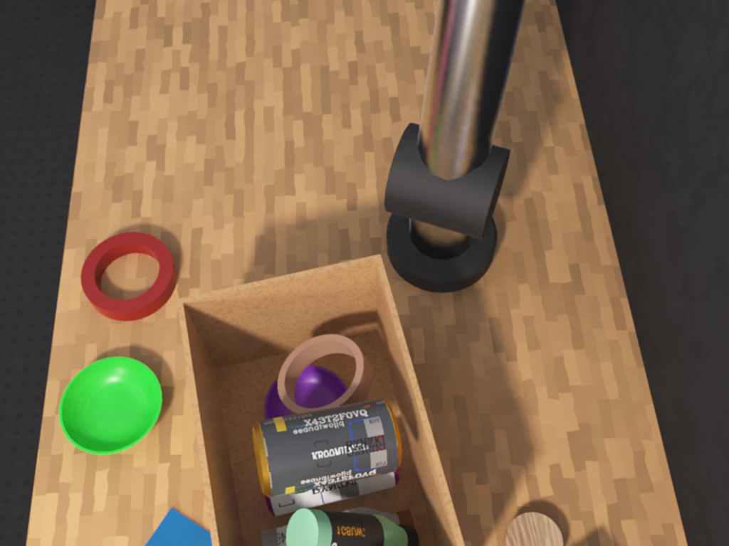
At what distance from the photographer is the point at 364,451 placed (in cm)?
70.8

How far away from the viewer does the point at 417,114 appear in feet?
3.610

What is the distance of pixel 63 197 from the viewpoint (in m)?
2.168

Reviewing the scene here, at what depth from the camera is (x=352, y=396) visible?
30.69 inches

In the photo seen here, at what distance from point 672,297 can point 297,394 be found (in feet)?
1.330

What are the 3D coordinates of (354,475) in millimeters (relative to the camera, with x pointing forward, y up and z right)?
(717, -176, -8)

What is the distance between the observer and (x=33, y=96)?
92.00 inches

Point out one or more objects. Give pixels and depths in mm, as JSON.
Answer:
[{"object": "can", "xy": [326, 447], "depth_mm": 701}]

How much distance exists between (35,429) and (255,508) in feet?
3.923

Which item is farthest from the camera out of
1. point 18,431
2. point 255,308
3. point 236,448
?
point 18,431

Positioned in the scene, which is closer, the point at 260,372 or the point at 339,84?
the point at 260,372

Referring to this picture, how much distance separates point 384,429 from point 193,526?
0.870 ft

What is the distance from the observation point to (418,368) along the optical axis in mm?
927

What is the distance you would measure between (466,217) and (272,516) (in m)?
0.367

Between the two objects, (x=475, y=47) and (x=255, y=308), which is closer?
(x=475, y=47)

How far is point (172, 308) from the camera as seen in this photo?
3.187 feet

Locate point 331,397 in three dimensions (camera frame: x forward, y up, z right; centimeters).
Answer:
(90.6, -13.6, -3.6)

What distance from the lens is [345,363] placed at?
3.048 feet
